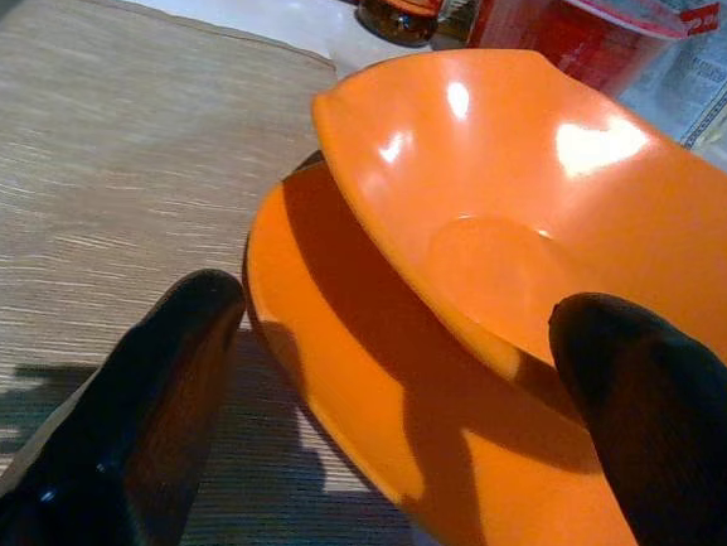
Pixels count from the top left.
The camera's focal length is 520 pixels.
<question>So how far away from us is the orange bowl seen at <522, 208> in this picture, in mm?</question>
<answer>about 221 mm</answer>
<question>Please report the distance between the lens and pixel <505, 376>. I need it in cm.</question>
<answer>about 10.6 cm</answer>
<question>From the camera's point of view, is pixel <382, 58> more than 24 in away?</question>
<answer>no</answer>
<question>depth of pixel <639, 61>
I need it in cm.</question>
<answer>about 29.9 cm</answer>
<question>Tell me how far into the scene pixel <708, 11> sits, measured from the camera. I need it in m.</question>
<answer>about 0.353 m</answer>
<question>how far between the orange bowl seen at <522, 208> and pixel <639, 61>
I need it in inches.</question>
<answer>about 6.1 in</answer>
